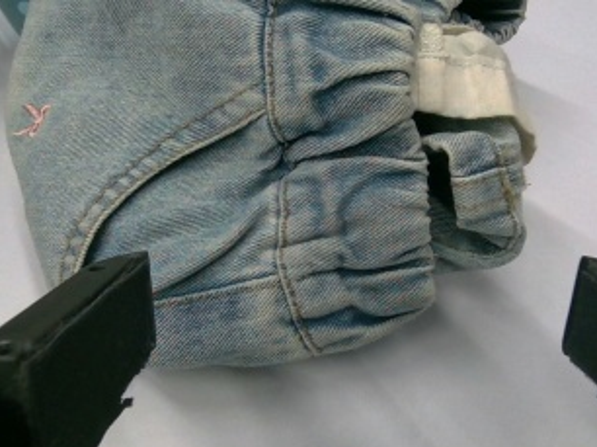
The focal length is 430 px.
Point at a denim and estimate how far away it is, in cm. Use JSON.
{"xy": [229, 151], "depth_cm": 13.1}
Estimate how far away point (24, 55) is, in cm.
17.4
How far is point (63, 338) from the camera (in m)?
0.061
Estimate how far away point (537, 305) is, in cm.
16.3
